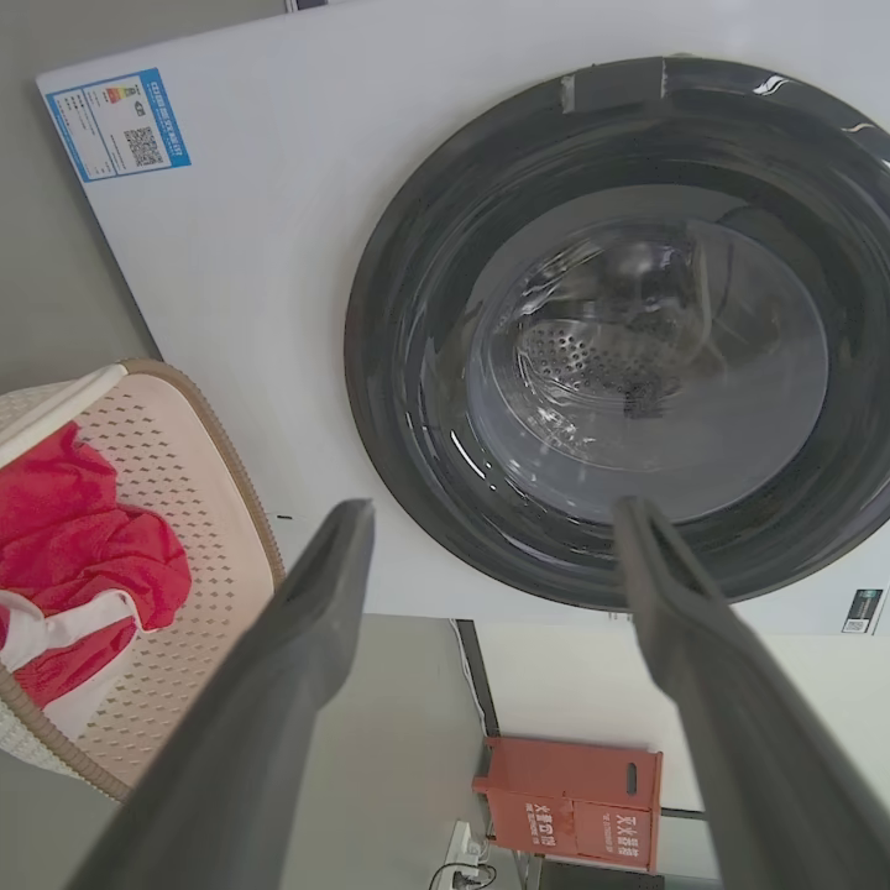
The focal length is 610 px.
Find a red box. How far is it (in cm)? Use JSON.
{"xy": [572, 792], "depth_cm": 165.4}
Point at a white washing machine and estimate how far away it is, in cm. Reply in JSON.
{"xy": [710, 255], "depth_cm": 46.8}
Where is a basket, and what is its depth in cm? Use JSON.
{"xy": [139, 409], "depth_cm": 48.1}
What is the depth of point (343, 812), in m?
0.94
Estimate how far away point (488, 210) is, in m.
0.44
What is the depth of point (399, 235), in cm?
45.4
